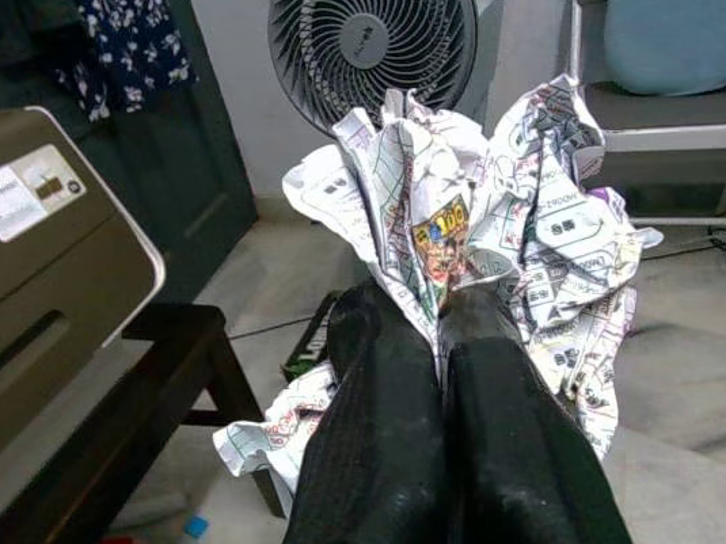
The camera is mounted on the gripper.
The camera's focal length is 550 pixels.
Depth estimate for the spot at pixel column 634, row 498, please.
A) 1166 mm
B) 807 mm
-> B) 807 mm
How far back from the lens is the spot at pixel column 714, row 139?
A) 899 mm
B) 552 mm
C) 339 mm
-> A) 899 mm
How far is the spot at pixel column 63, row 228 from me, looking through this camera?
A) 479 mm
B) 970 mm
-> A) 479 mm
